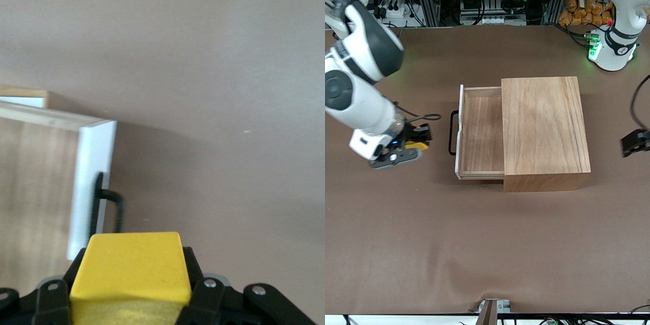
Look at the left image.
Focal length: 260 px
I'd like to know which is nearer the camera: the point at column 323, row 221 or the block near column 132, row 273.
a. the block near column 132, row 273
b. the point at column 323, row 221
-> a
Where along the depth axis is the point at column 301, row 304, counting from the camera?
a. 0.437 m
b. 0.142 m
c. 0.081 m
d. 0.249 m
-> a
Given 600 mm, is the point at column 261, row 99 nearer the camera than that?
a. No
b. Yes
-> b
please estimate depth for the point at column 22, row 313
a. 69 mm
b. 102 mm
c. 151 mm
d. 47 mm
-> b
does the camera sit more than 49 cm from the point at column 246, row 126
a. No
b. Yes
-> a
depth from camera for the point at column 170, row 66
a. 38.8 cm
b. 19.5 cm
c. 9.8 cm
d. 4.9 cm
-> a
